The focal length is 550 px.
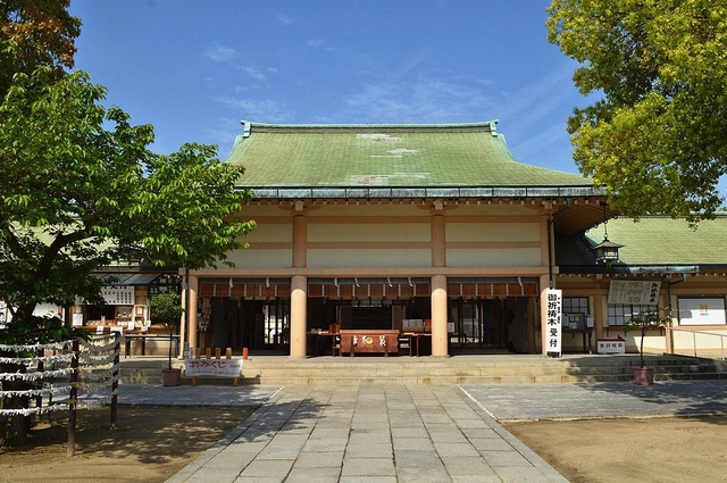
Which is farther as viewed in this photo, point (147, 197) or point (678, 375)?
point (678, 375)

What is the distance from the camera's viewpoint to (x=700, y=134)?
901 cm

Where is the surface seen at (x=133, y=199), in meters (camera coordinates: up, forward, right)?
(0.55, 7.27, -3.02)

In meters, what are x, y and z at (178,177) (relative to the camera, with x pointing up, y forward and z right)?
(0.88, 7.67, -2.56)

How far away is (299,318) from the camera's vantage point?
17125 mm

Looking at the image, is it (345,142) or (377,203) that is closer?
(377,203)

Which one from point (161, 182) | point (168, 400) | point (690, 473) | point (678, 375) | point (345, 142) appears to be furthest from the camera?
point (345, 142)

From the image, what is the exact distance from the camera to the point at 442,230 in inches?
686

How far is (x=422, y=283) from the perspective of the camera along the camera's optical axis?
57.1 feet

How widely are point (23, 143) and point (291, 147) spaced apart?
15839mm

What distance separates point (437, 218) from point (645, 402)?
8.04 metres

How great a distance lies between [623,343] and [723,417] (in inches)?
371

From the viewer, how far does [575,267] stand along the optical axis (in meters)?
18.7

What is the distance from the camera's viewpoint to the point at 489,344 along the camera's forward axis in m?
22.3

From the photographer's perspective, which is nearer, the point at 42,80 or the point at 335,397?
the point at 42,80

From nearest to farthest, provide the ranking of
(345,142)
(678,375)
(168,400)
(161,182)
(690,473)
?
1. (690,473)
2. (161,182)
3. (168,400)
4. (678,375)
5. (345,142)

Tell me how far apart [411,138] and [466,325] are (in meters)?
8.18

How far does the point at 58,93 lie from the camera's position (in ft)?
22.4

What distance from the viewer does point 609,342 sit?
62.4ft

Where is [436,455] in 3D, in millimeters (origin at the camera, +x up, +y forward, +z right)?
(-2796, 7250, 959)

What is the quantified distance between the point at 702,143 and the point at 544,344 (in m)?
9.55

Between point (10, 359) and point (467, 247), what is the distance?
42.4 feet

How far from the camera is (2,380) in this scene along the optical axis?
765cm
